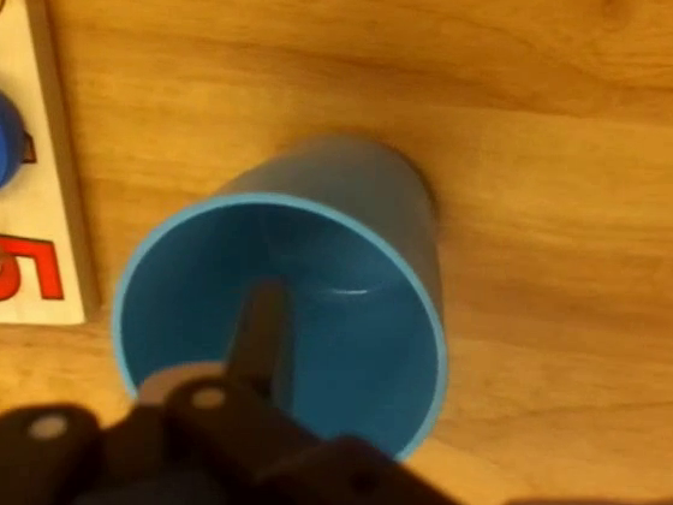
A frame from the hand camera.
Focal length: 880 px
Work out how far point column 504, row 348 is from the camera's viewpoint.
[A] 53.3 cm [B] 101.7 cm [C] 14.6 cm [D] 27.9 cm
[D] 27.9 cm
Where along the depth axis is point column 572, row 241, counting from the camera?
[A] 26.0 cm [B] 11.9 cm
[A] 26.0 cm
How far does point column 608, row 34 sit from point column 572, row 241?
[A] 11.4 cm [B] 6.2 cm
[B] 6.2 cm
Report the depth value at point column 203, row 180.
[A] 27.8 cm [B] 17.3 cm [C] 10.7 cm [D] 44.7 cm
[A] 27.8 cm
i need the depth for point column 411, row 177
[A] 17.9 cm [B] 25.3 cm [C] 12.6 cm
[B] 25.3 cm
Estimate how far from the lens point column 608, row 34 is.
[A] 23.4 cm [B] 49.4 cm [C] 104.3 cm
[A] 23.4 cm
